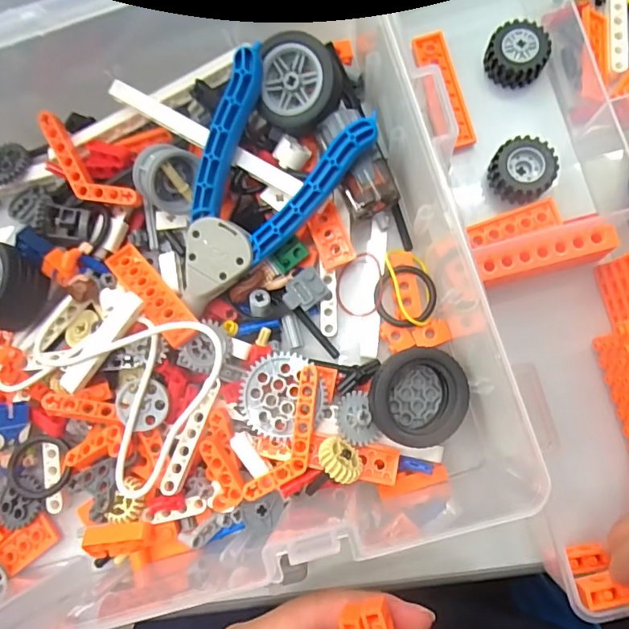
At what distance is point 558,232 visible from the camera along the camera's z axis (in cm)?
22.3

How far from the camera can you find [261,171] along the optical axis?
0.781 ft

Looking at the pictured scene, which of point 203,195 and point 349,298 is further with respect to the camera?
point 349,298

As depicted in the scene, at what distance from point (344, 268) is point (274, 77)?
0.096 m

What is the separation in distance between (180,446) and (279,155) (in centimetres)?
14.4

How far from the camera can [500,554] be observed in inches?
8.95

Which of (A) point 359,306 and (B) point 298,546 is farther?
(A) point 359,306

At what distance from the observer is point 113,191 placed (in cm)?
24.0

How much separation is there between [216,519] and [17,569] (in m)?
0.100

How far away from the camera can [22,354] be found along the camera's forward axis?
236 mm

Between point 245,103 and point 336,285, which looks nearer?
point 245,103

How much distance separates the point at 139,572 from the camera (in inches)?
8.79

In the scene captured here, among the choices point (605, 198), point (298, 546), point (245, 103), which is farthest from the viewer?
point (605, 198)

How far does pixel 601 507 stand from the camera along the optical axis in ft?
0.739

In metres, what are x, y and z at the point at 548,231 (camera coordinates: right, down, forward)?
(0.107, -0.038, 0.225)

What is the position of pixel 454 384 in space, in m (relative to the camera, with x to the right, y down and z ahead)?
(0.060, 0.030, 0.212)

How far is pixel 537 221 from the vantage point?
23.7 cm

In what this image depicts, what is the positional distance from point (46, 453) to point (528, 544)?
0.231 metres

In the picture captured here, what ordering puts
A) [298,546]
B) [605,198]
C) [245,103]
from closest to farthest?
[298,546] < [245,103] < [605,198]

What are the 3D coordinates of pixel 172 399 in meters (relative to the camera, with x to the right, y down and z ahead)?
(-0.065, 0.039, 0.228)

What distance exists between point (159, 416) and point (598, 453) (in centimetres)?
20.4

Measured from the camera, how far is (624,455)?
0.226 meters

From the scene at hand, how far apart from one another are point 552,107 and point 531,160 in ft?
0.127
